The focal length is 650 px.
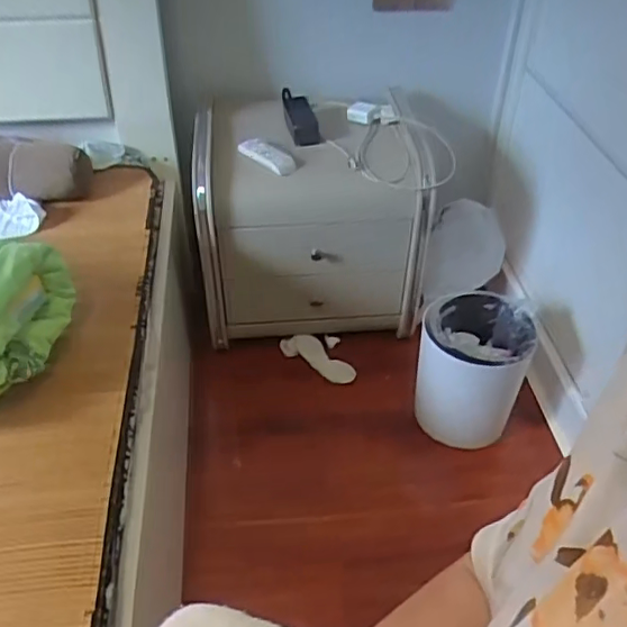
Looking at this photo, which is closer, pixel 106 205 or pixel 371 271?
pixel 106 205

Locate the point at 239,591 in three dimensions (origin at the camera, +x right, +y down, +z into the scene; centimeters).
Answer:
(-12.8, 48.3, 112.9)

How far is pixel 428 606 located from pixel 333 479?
926mm

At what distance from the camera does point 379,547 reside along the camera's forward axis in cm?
119.6

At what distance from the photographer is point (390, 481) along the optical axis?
131.0 centimetres

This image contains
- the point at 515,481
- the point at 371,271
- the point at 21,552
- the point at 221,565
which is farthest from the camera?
the point at 371,271

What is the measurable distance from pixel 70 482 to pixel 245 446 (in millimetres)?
689

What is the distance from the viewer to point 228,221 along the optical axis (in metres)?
1.384

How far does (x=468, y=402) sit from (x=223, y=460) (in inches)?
21.69

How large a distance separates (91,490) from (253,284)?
2.341ft

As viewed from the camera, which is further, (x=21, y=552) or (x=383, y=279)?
(x=383, y=279)

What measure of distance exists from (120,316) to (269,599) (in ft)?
1.800

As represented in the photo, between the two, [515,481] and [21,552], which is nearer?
[21,552]

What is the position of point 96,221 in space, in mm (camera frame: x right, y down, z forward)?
(-403, -170, 1206)

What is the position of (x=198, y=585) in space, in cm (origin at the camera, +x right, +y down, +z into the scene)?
(-20.1, 47.5, 113.4)

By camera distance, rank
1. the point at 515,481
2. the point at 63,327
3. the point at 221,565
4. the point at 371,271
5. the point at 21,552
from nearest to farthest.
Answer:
the point at 21,552, the point at 63,327, the point at 221,565, the point at 515,481, the point at 371,271

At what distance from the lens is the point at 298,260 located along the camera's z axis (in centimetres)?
138.7

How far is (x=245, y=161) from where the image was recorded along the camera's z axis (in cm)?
132.0

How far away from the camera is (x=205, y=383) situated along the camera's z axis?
1.476m

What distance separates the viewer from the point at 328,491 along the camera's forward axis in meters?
1.281

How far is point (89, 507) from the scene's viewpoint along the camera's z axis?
2.524ft

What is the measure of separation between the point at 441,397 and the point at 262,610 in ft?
1.607

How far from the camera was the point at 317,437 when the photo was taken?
139.1 centimetres
